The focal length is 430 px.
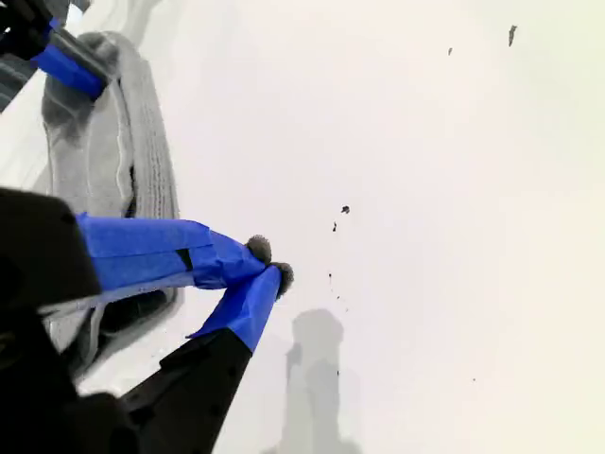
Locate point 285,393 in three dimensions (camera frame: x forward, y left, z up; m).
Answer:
(0.168, 0.008, -0.066)

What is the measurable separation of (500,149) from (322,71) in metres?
0.117

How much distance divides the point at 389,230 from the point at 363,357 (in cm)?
4.9

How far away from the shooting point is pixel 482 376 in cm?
12.9

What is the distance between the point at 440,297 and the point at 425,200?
39 mm

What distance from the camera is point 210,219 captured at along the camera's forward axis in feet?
0.799

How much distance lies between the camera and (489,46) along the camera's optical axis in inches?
6.82

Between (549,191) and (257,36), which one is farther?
(257,36)

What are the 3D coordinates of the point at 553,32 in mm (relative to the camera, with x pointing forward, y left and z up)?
(158, -91, 71)

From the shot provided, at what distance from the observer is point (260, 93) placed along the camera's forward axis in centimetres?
26.5

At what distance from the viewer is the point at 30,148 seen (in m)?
0.541

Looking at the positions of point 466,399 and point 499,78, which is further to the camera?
point 499,78

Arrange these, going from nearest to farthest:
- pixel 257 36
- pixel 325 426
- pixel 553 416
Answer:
1. pixel 553 416
2. pixel 325 426
3. pixel 257 36

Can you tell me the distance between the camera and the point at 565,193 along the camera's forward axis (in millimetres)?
136

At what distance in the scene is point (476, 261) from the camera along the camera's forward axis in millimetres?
143

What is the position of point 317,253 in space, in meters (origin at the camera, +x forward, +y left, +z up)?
(0.186, -0.005, -0.012)

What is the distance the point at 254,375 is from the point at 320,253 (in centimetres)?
5.8

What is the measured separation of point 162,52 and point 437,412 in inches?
14.27

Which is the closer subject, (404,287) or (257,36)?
(404,287)

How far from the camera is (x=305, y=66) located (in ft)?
0.811

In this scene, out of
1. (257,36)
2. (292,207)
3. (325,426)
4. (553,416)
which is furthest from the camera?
(257,36)

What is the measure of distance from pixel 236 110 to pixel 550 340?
0.217 m

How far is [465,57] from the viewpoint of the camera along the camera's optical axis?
0.179m
